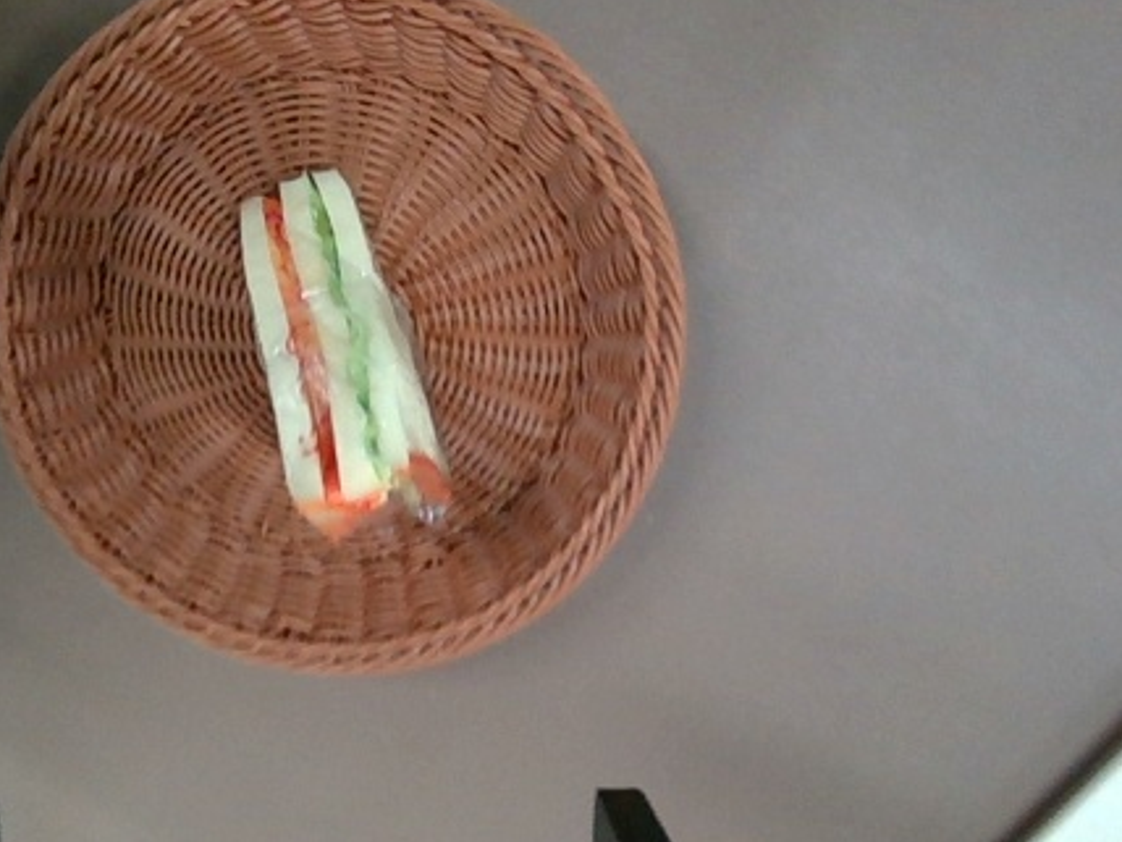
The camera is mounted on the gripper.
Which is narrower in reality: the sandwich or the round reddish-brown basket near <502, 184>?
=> sandwich
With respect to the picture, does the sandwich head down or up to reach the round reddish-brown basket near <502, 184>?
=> up
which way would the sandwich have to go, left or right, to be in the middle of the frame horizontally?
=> right
